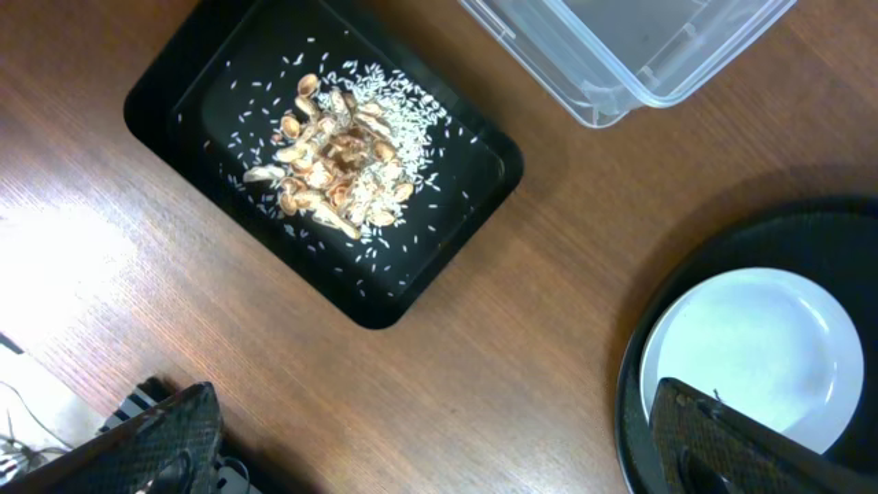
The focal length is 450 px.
(1) Project the fingertip-to-plate at (755, 338) vector onto the approach axis: how long is it? I need it in cm. Reply in plain English.
Solution: Roughly 24.1 centimeters.
(2) Tell me the along-axis distance from the gripper's tips to the round tray at (812, 239). I need it in cm. Reply in plain English.
Solution: Something like 27.2 centimeters.
(3) What's the horizontal offset of the round tray at (812, 239) from the tool tip in this view? I need it in cm. Reply in plain English.
Solution: 31.8 centimeters to the right, roughly.
